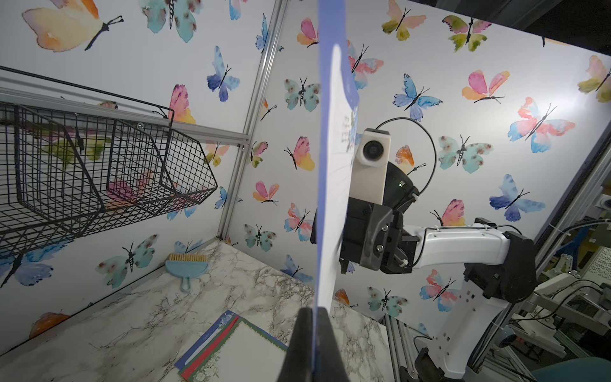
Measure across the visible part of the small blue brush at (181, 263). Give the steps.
True size ≈ 11.9 cm
Endpoints: (169, 254), (198, 277)
Size in pixels = √((198 - 169)² + (277 - 254)²) = 37 px
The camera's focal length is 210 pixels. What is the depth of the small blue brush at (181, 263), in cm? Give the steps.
Distance from the camera = focal length × true size / size in pixels = 210 × 11.9 / 37 = 67.5 cm
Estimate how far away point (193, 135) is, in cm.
54.4
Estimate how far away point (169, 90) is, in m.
0.462
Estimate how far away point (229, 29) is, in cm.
55.5
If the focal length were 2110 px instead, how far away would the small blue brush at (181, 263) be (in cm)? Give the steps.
Distance from the camera = focal length × true size / size in pixels = 2110 × 11.9 / 37 = 678.6 cm
